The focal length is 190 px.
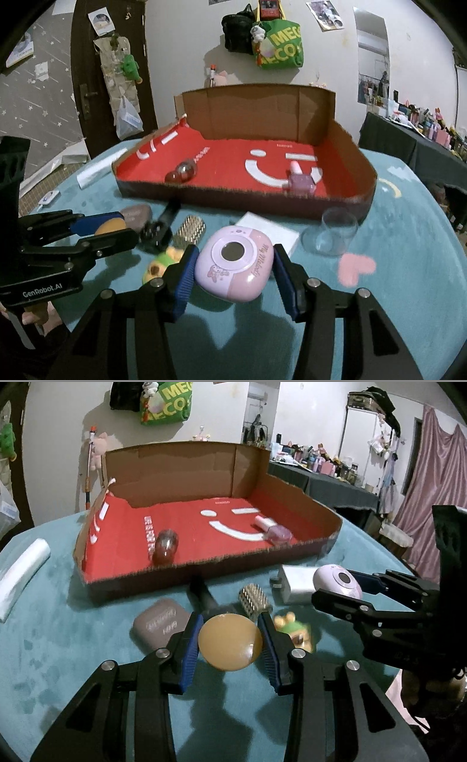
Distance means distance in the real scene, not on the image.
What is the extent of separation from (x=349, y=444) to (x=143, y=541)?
7.890 ft

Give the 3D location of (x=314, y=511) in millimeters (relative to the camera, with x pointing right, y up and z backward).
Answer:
(147, 108, -303)

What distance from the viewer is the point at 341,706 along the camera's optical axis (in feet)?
0.167

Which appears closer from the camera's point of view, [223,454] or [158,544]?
[158,544]

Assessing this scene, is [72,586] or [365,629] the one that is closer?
[365,629]

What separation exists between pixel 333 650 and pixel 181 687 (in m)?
0.160

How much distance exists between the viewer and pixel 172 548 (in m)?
0.217

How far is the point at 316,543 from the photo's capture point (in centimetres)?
24.6

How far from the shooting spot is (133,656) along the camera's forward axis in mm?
131

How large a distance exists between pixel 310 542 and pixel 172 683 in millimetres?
230

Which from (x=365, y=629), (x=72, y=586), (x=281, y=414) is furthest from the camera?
(x=281, y=414)

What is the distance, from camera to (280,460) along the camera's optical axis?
119.9 cm

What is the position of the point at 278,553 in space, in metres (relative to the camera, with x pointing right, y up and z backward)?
(0.056, 0.023, -0.226)

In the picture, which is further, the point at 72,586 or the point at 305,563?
the point at 305,563

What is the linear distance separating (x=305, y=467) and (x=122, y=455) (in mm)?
1523

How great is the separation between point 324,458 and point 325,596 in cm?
194.4

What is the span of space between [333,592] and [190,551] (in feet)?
0.610

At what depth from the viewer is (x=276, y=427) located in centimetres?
122.5

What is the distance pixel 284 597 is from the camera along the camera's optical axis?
0.204 meters

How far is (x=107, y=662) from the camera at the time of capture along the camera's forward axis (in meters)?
0.063

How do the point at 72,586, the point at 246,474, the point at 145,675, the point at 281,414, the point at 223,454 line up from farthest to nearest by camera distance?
the point at 281,414, the point at 246,474, the point at 223,454, the point at 72,586, the point at 145,675

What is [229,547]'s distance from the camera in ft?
0.881

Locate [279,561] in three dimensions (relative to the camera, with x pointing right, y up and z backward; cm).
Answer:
(6.3, 1.5, -24.9)
